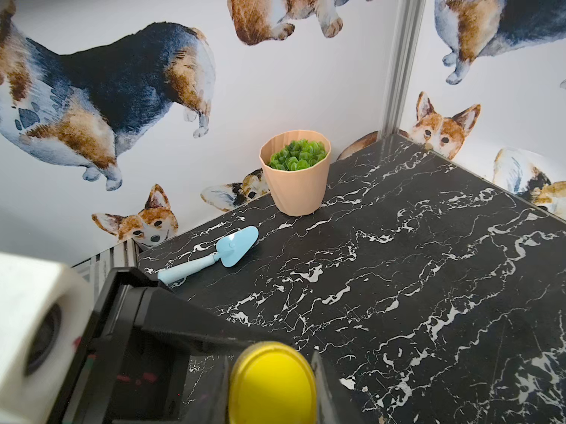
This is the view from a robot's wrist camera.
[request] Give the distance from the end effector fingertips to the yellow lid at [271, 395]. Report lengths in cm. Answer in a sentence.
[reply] Distance is 1.2 centimeters.
